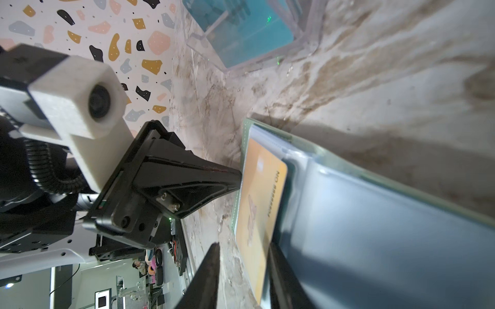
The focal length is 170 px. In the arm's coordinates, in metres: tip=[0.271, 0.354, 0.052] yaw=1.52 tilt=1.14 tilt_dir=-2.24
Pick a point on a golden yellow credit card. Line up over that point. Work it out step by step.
Golden yellow credit card: pixel (265, 170)
Where the gripper would land: (260, 246)
Error right in the image ≈ 0.006 m
Error up in the image ≈ 0.041 m
Image right, in the arm's axes = (cos(yaw), sin(yaw)) = (cos(1.52), sin(1.52)) = (0.051, 0.999)
Image up, in the arm's axes = (-sin(yaw), cos(yaw)) = (-0.999, 0.051)
Move = error right × image right + error up × image up = 0.006 × (0.051, 0.999) + 0.041 × (-0.999, 0.051) = (-0.041, 0.008) m
New position = tip + move = (0.271, 0.354) + (-0.041, 0.008) = (0.230, 0.362) m
Length of the move = √((-0.041)² + 0.008²) = 0.042 m
Lined up before moving (within 0.02 m)? 0.042 ≥ 0.02, so no
